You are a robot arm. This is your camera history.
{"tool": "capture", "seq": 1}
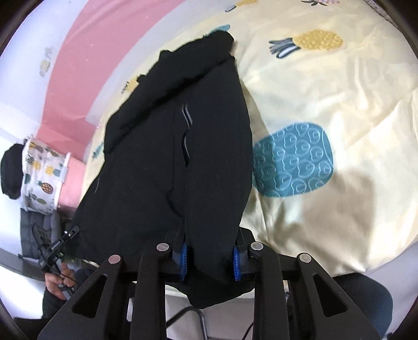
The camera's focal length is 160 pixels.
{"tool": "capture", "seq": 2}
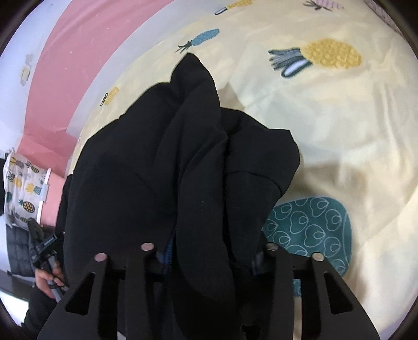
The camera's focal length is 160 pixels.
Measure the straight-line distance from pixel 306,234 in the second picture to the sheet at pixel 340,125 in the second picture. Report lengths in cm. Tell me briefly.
Straight line: 11 cm.
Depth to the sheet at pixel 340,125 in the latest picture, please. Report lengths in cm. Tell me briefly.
About 11 cm.
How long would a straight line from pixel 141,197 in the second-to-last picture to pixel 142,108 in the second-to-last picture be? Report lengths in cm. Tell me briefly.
~26 cm
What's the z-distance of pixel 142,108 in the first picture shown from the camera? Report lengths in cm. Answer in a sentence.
It's 37 cm away.
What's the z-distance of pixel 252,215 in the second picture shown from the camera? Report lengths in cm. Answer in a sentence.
Pixel 252,215 in the second picture shown sits about 10 cm away.
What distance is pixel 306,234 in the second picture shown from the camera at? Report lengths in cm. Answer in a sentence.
It's 10 cm away.
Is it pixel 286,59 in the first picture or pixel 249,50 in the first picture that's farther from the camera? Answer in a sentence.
Pixel 249,50 in the first picture lies farther out.
